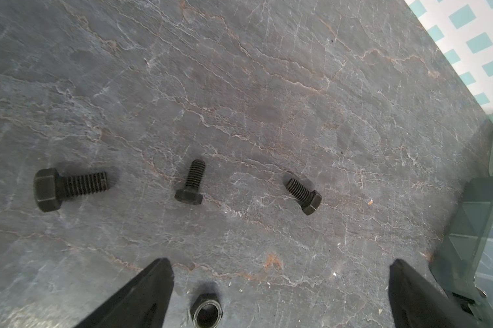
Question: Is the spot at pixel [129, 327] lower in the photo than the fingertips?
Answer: yes

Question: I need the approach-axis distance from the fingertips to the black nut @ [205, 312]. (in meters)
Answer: about 0.036 m

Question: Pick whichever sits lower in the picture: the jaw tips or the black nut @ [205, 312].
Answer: the black nut @ [205, 312]

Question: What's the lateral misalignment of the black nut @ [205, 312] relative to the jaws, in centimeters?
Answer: left 5.4 cm

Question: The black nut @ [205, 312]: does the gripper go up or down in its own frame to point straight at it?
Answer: down

